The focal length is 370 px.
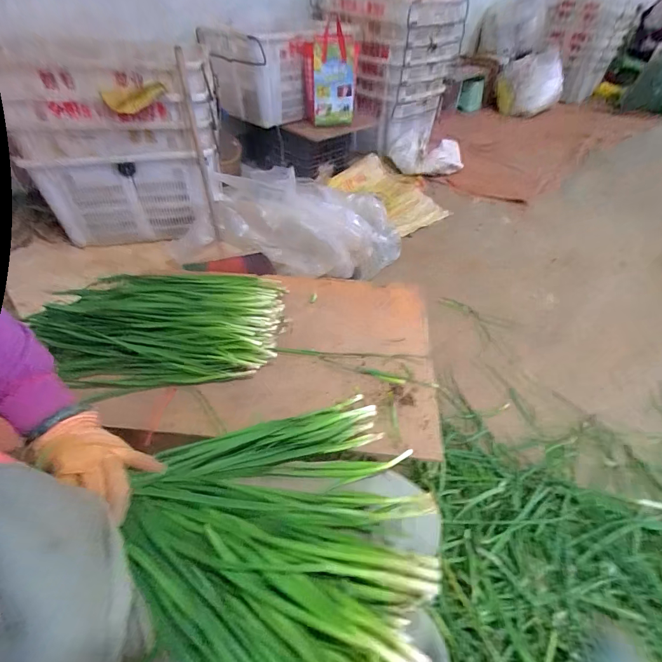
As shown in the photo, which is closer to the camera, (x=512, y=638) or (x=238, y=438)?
(x=238, y=438)

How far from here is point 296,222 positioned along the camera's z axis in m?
1.183

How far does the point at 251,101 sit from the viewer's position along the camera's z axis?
5.170 ft

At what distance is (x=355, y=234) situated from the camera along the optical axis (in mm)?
1264

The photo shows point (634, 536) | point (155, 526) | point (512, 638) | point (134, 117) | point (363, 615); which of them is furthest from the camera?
point (134, 117)

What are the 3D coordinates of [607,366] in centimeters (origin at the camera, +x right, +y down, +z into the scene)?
(80.2, 10.4, 105.9)

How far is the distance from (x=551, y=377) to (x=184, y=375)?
980mm

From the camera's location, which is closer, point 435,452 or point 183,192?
point 435,452

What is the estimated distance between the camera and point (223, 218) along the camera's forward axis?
121.2 centimetres

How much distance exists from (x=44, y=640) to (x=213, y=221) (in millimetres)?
1164

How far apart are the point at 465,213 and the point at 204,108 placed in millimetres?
1173

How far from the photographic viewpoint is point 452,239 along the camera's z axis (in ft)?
5.223

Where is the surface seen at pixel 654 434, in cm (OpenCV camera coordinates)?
(80.1, 25.5, 90.4)

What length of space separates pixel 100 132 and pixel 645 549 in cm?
169.3

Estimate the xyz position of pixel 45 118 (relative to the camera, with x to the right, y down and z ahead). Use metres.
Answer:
(-0.842, -0.626, 1.077)

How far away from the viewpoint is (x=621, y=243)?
1.530 m

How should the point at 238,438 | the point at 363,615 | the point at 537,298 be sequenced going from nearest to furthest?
the point at 363,615, the point at 238,438, the point at 537,298

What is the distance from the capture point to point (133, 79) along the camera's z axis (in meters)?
1.045

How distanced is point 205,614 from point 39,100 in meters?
1.380

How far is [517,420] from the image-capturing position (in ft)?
3.092

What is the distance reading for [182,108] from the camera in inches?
44.05

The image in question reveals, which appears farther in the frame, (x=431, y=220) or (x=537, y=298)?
(x=431, y=220)

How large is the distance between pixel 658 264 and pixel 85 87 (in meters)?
2.093
